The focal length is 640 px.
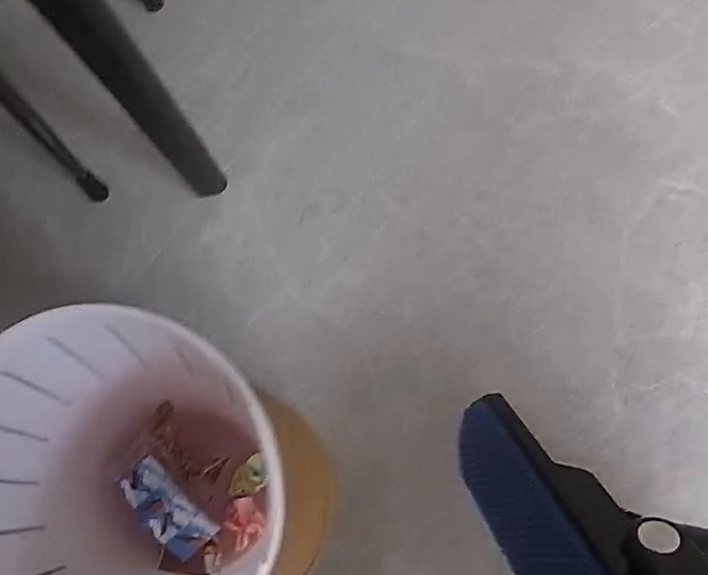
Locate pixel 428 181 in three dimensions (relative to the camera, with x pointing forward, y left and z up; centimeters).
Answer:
(99.0, -11.9, 16.3)

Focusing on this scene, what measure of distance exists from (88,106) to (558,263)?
0.85m

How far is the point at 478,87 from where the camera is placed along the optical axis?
103.6cm

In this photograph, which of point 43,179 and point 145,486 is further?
point 43,179

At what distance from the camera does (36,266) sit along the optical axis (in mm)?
969

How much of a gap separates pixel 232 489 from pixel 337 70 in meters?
0.75

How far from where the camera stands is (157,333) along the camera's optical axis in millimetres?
411

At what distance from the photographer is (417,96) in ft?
3.40

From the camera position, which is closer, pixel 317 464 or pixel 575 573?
pixel 575 573

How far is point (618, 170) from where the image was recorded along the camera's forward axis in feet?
3.23

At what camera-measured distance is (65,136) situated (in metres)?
1.04

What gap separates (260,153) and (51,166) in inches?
15.08

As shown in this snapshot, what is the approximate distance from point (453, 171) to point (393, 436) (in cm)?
41.3

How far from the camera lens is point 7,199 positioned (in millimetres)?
1011

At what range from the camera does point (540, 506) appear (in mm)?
90

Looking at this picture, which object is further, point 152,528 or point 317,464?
point 317,464

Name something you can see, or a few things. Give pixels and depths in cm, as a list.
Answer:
- tan round stool (309,476): 73.1 cm
- bin (20,476): 45.4 cm

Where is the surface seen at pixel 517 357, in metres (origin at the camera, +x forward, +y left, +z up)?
(0.909, -0.240, -0.103)
